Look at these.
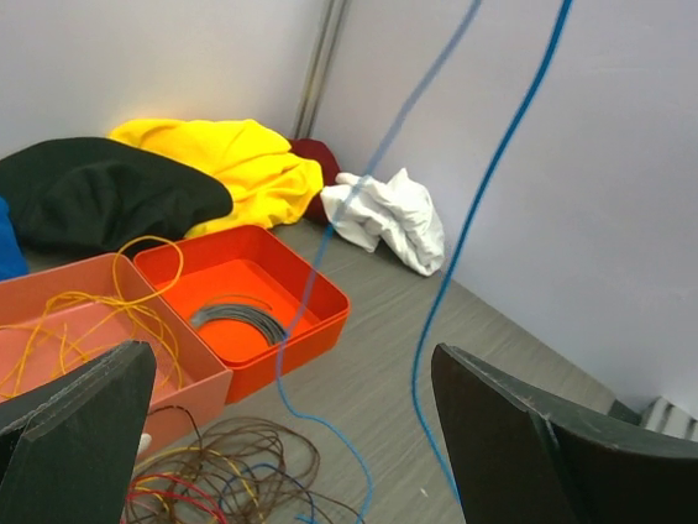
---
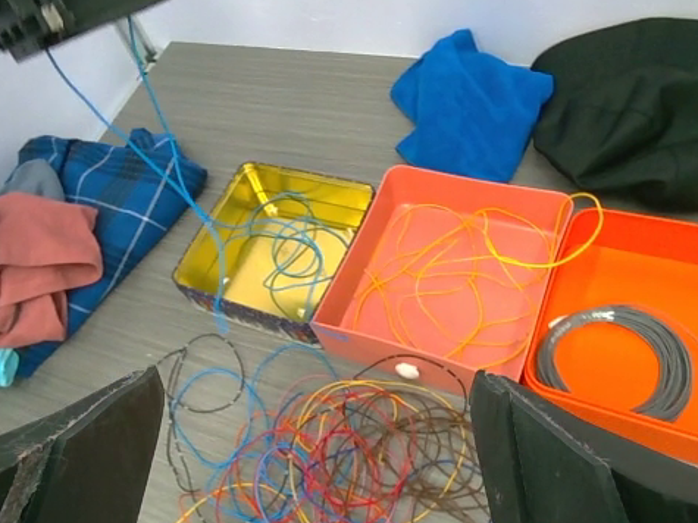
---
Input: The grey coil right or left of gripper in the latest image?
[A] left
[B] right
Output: B
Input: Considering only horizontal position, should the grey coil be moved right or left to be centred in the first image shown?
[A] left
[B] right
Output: B
